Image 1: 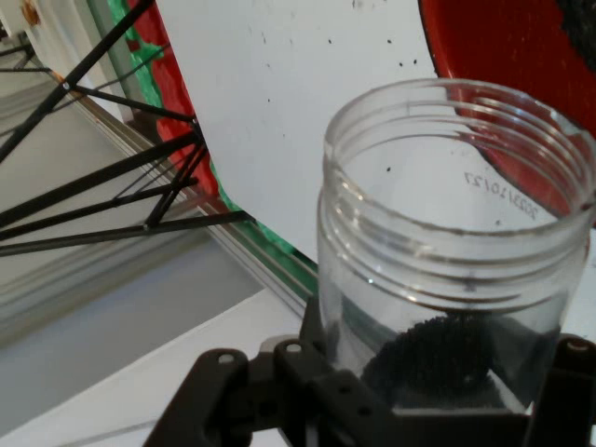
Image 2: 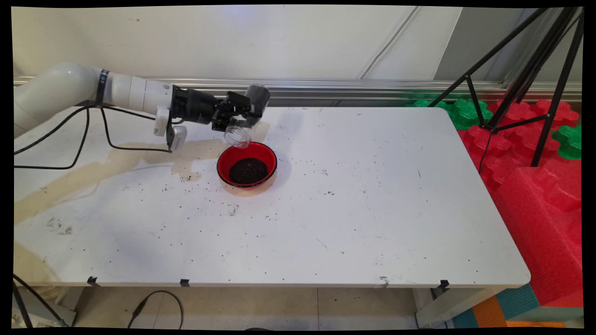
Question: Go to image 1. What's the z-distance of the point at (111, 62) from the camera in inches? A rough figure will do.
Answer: about 48in

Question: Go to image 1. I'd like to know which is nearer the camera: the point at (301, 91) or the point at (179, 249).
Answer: the point at (301, 91)

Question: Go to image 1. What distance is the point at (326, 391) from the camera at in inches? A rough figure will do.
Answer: about 4in

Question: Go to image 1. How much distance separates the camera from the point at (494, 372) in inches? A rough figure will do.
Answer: about 6in

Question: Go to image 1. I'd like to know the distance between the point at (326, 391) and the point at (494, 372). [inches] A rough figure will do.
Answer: about 2in

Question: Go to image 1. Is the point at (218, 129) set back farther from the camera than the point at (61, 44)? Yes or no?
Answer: no

